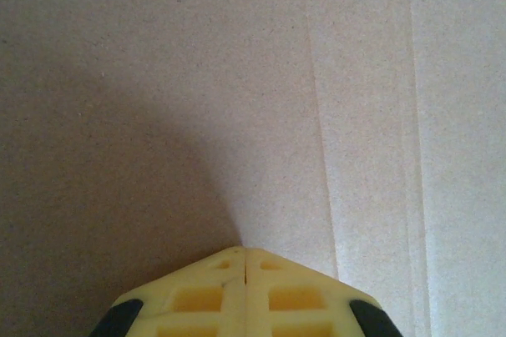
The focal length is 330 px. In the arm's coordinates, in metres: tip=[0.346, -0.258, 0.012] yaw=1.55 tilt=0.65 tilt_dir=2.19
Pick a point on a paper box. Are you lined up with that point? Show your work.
Paper box: pixel (139, 67)
Going straight down, the gripper lands at: (235, 259)
Gap right in the picture ≈ -0.026 m
Gap up in the picture ≈ 0.053 m
Picture right, in the arm's axes = (cos(yaw), sin(yaw)) = (cos(1.55), sin(1.55)) = (0.021, 1.000)
Picture up, in the arm's axes = (-sin(yaw), cos(yaw)) = (-1.000, 0.021)
Move = gap right × picture right + gap up × picture up = -0.026 × (0.021, 1.000) + 0.053 × (-1.000, 0.021) = (-0.054, -0.025) m
Goal = tip + move = (0.346, -0.258) + (-0.054, -0.025) = (0.292, -0.283) m
Length of the move = √((-0.054)² + (-0.025)²) = 0.060 m
Lined up (within 0.02 m)? 0.060 ≥ 0.02, so no
